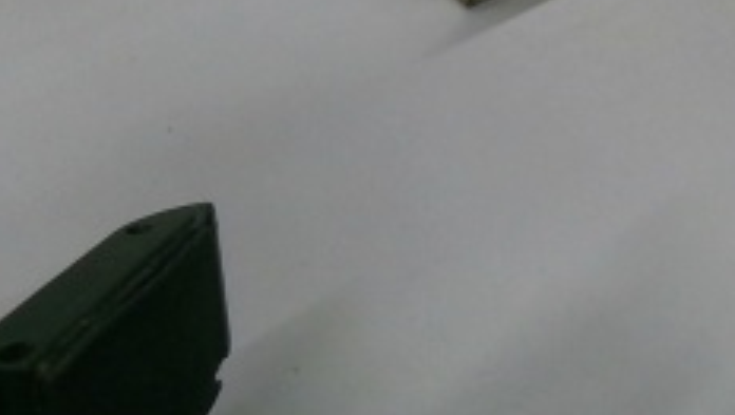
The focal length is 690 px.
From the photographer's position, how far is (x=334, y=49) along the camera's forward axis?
159 millimetres

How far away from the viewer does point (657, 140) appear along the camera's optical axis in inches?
5.63

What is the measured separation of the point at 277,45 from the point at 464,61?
0.043 m

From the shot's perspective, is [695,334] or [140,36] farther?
[140,36]

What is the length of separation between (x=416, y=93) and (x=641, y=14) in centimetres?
6.4

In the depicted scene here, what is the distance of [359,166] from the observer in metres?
0.141

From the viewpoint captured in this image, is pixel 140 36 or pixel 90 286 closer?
pixel 90 286

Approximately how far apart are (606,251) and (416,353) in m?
0.042

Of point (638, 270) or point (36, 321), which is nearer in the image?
point (36, 321)

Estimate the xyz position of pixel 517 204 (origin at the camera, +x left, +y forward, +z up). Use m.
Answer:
(-0.030, 0.135, 0.001)

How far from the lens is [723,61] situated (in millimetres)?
155

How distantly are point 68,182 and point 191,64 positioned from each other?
36 millimetres

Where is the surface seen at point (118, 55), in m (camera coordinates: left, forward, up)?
(0.054, 0.159, 0.034)

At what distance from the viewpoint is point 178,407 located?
0.080 metres

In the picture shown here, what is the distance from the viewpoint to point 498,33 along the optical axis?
0.161 m

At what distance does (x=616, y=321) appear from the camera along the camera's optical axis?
0.397 feet

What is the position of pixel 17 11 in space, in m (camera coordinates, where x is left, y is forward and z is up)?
(0.079, 0.167, 0.045)

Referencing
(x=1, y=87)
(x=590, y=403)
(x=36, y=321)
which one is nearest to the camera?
(x=36, y=321)

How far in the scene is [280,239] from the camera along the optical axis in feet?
0.435

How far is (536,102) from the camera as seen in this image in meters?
0.149

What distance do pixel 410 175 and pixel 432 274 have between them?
23 millimetres

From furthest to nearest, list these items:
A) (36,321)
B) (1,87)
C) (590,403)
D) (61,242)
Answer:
(1,87) → (61,242) → (590,403) → (36,321)

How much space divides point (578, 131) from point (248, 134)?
7.0cm
